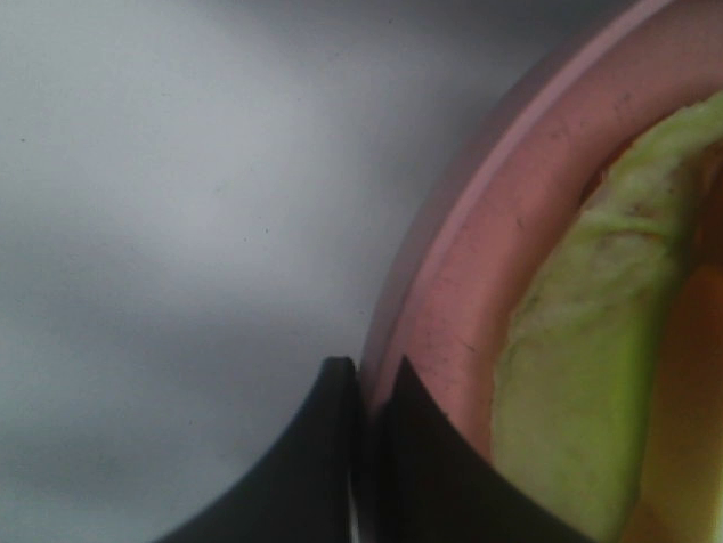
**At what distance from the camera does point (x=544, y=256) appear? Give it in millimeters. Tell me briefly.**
The depth of point (x=544, y=256) is 126 mm.

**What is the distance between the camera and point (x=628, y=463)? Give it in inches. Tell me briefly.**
The distance from the camera to point (x=628, y=463) is 5.5 in.

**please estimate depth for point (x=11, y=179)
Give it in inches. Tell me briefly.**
Looking through the camera, point (x=11, y=179) is about 7.1 in away.

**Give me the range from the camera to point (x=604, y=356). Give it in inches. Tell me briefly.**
The distance between the lens and point (x=604, y=356) is 5.3 in.

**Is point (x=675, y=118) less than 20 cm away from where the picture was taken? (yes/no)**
yes

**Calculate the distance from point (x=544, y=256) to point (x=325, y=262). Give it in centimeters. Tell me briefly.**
distance from point (x=544, y=256) to point (x=325, y=262) is roughly 12.2 cm

